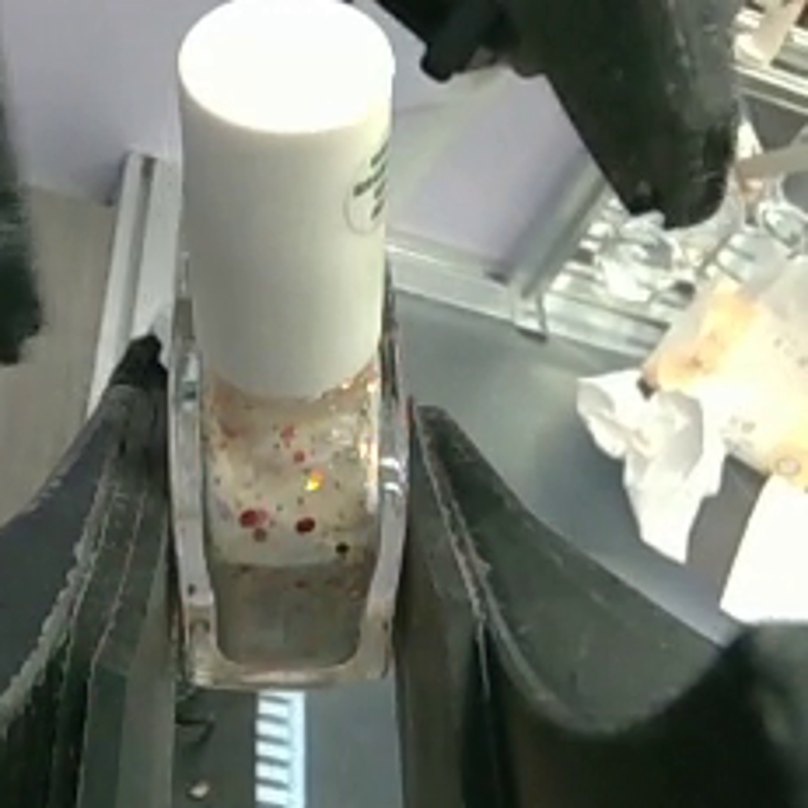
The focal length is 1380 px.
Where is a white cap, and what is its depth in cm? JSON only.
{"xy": [285, 71], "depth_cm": 9.7}
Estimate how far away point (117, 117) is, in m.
0.910
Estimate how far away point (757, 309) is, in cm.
90.9
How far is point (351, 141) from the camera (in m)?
0.097
